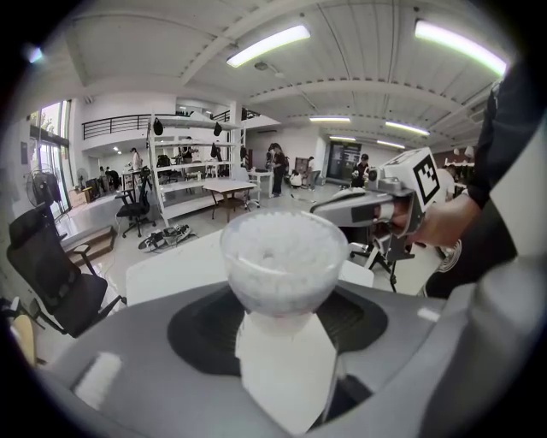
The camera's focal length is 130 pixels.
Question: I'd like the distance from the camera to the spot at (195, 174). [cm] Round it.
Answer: 271 cm.

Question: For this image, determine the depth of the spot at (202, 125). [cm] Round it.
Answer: 215 cm.

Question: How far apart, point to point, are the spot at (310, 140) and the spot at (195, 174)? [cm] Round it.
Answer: 470 cm.

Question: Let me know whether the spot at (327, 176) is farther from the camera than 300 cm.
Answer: Yes.

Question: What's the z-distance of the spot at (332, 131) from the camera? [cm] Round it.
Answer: 513 cm.

